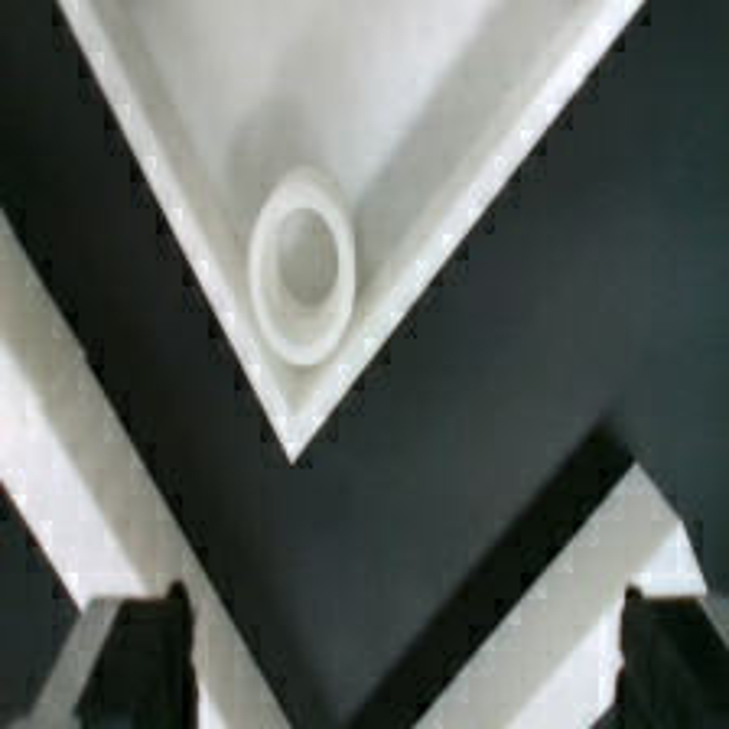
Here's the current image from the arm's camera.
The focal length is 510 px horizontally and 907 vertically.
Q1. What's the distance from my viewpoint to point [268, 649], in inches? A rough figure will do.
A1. 8 inches.

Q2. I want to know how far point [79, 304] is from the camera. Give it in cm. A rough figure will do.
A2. 18 centimeters.

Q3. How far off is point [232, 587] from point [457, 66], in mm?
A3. 139 millimeters.

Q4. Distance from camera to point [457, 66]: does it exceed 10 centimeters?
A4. Yes.

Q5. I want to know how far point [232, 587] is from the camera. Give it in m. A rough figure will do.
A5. 0.20 meters.

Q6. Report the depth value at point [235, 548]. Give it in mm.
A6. 202 millimeters.

